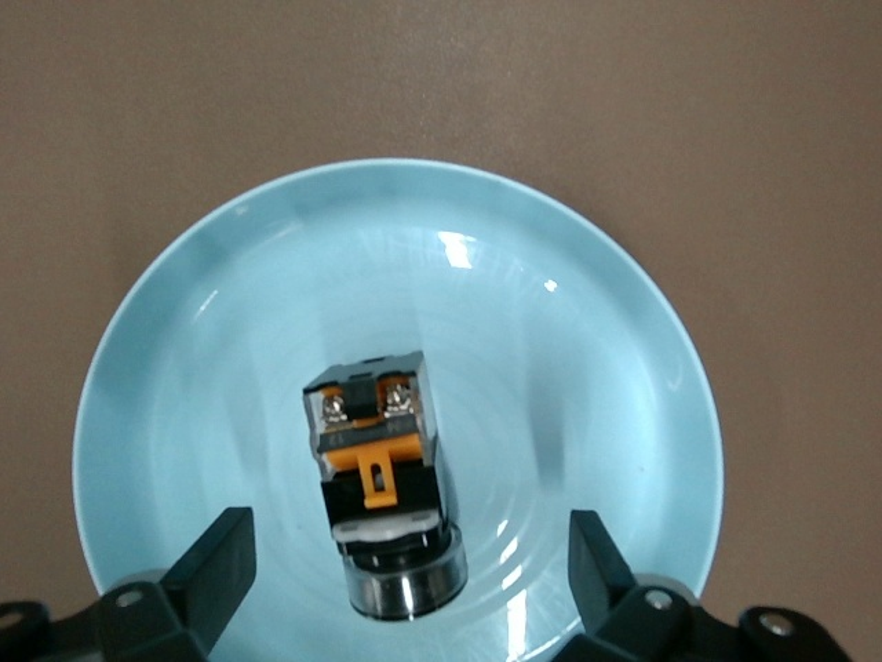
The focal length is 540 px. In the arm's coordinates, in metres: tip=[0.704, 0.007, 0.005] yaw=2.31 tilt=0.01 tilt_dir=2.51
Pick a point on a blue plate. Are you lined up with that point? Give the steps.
Blue plate: at (573, 403)
Spot straight below the gripper: (411, 539)
Offset right in the image ≈ 0.051 m
Offset up in the image ≈ 0.041 m
Image right, in the arm's axes = (cos(yaw), sin(yaw)) = (cos(2.31), sin(2.31)) = (-0.674, 0.739)
Image up, in the arm's axes = (-sin(yaw), cos(yaw)) = (-0.739, -0.674)
Move = offset right · image right + offset up · image up = 0.051 · (-0.674, 0.739) + 0.041 · (-0.739, -0.674) = (-0.065, 0.010) m
Target = tip + move = (0.704, 0.007) + (-0.065, 0.010) = (0.639, 0.017) m
Distance to move = √((-0.065)² + 0.010²) = 0.066 m
Lined up (within 0.02 m)? 0.066 ≥ 0.02, so no
